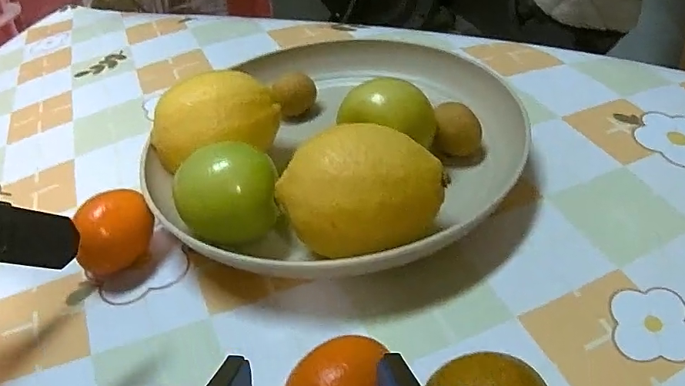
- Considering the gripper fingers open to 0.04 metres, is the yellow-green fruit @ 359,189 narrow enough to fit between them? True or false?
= false
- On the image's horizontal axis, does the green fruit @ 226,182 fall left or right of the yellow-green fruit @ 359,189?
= left
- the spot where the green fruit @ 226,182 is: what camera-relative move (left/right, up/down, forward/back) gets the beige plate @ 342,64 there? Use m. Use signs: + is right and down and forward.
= -0.054, 0.085, -0.115
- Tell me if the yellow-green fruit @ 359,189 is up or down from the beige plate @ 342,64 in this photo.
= down
